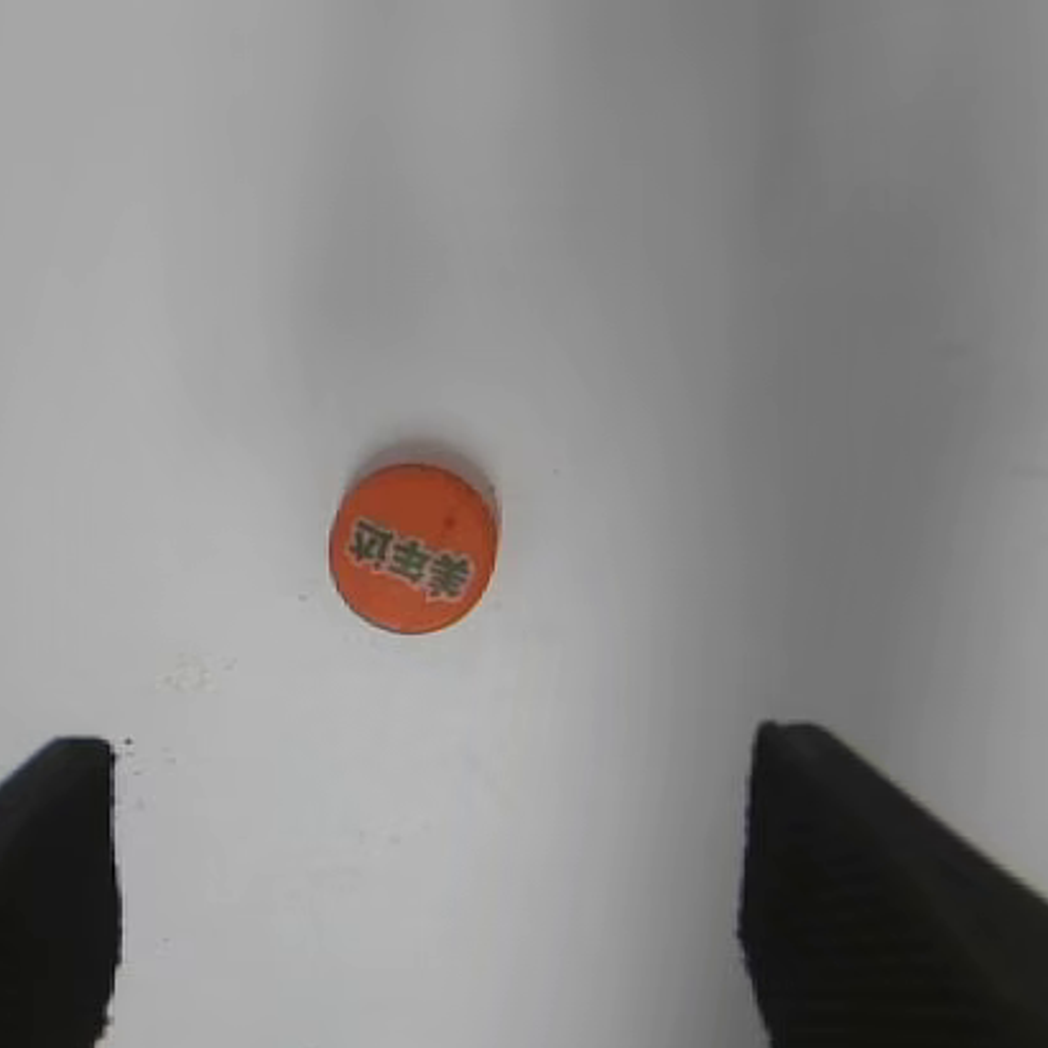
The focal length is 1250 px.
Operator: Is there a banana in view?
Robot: no
